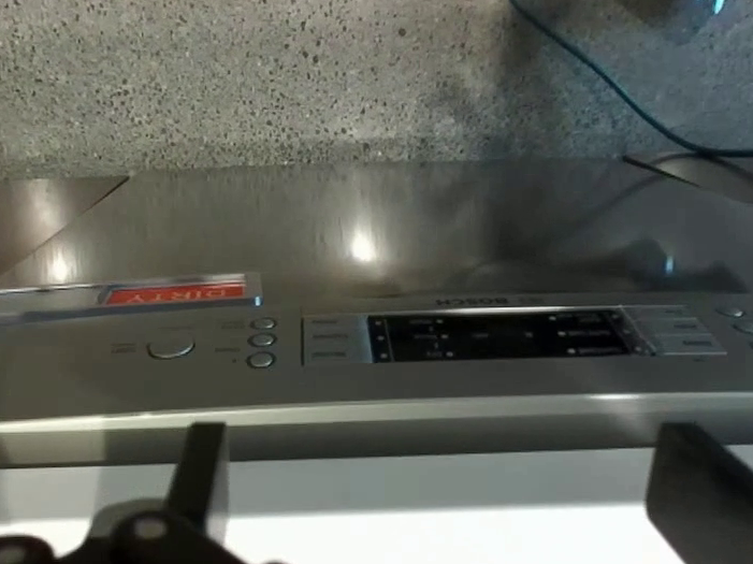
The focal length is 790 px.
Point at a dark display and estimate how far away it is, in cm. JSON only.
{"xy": [575, 332], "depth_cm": 35.1}
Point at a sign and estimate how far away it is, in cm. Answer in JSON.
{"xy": [183, 292], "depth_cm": 43.6}
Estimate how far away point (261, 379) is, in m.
0.33
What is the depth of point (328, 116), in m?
1.03
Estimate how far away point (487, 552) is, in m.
0.28
